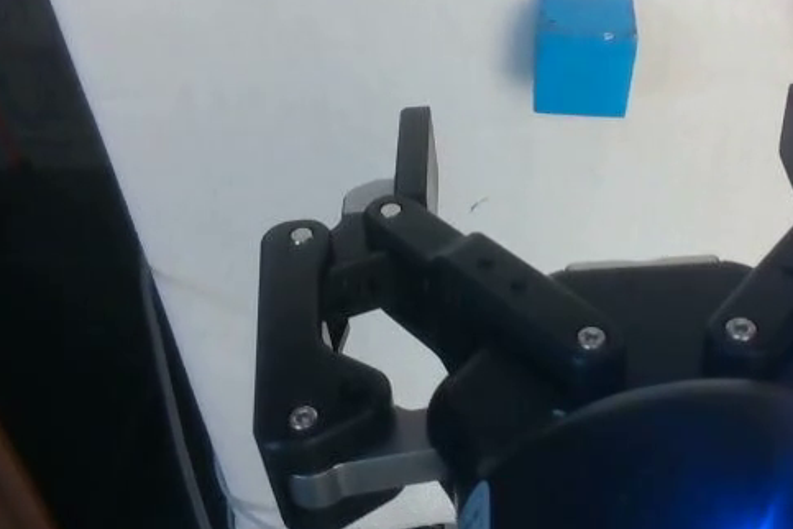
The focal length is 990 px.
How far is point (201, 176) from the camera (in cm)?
64.3
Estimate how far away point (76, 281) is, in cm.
147.9
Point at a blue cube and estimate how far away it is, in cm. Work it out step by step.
Position in the image: (583, 51)
Endpoints: (534, 53), (636, 53)
Span in pixels = 636 - 534 = 102 px
Physical span ≈ 5.2 cm
Depth = focal length * physical span / span in pixels = 990 * 5.2 / 102 = 50.5 cm
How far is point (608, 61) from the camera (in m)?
0.513
